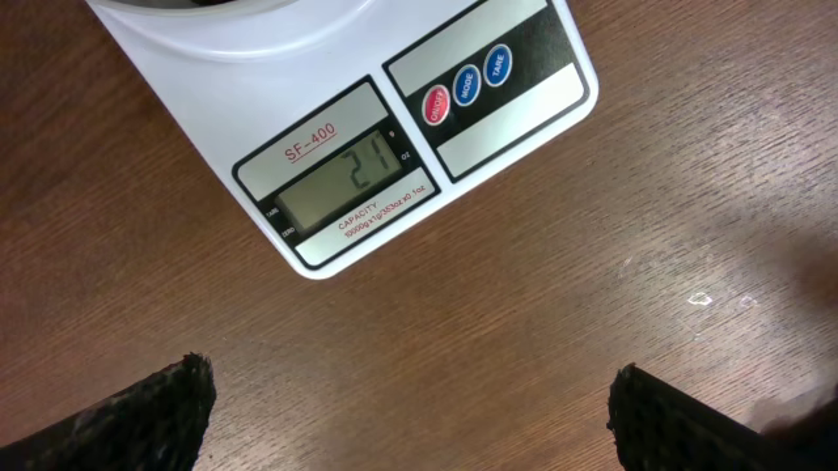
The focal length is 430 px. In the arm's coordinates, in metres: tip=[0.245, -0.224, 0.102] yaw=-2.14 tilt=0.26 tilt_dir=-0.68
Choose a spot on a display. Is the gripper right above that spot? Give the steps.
Display: pixel (347, 177)
Spot straight below the gripper: (410, 259)
Offset right in the picture ≈ -0.027 m
Offset up in the picture ≈ 0.040 m
Picture right, in the arm's axes = (cos(yaw), sin(yaw)) = (cos(-2.14), sin(-2.14)) = (-0.539, -0.842)
Picture up, in the arm's axes = (-sin(yaw), cos(yaw)) = (0.842, -0.539)
Move = offset right × picture right + offset up × picture up = -0.027 × (-0.539, -0.842) + 0.040 × (0.842, -0.539) = (0.048, 0.001) m
New position = tip + move = (0.245, -0.224) + (0.048, 0.001) = (0.293, -0.223) m
Distance to move = √(0.048² + 0.001²) = 0.048 m
Lined up (within 0.02 m)? 0.048 ≥ 0.02, so no
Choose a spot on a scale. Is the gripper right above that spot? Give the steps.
Scale: pixel (354, 105)
Spot straight below the gripper: (410, 259)
Offset right in the picture ≈ -0.023 m
Offset up in the picture ≈ 0.068 m
Picture right, in the arm's axes = (cos(yaw), sin(yaw)) = (cos(-2.14), sin(-2.14)) = (-0.539, -0.842)
Picture up, in the arm's axes = (-sin(yaw), cos(yaw)) = (0.842, -0.539)
Move = offset right × picture right + offset up × picture up = -0.023 × (-0.539, -0.842) + 0.068 × (0.842, -0.539) = (0.070, -0.017) m
New position = tip + move = (0.245, -0.224) + (0.070, -0.017) = (0.315, -0.241) m
Distance to move = √(0.070² + (-0.017)²) = 0.072 m
Lined up (within 0.02 m)? 0.072 ≥ 0.02, so no
